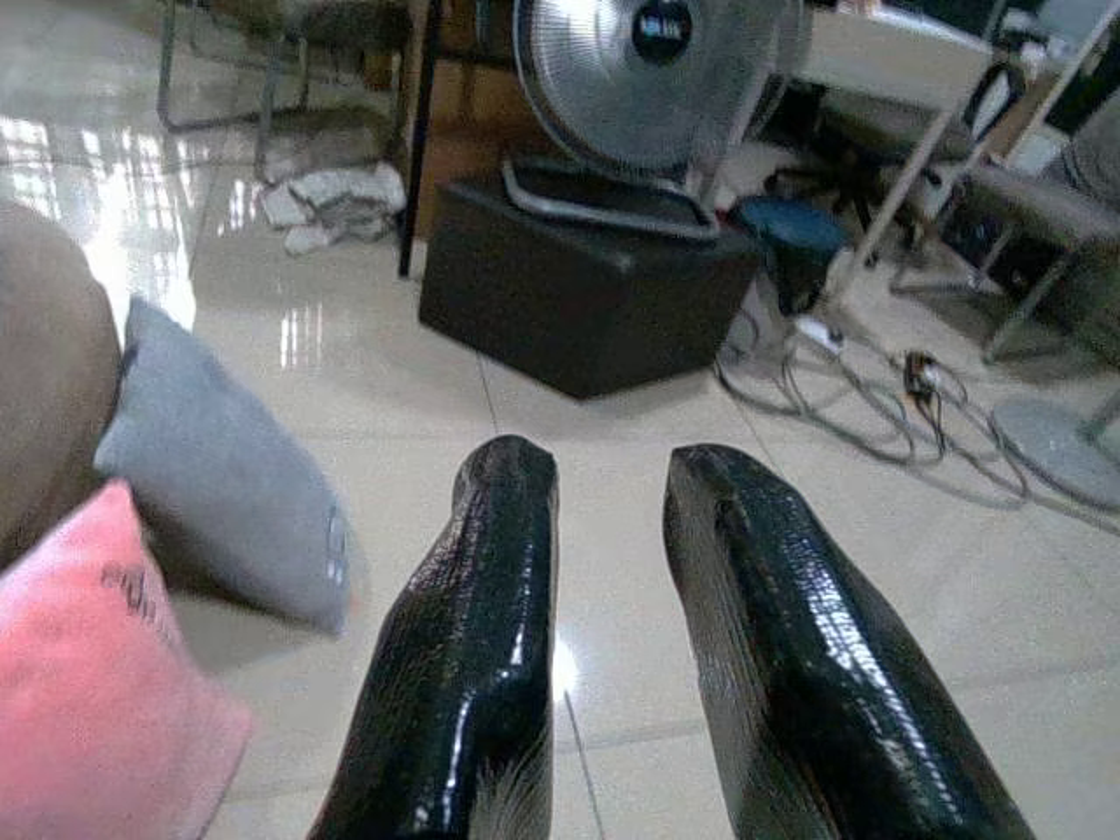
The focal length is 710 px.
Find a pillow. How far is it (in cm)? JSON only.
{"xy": [238, 506], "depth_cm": 71.3}
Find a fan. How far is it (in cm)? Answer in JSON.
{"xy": [643, 88], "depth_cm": 106.9}
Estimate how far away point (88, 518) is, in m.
0.527
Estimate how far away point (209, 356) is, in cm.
74.6
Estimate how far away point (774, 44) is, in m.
1.058
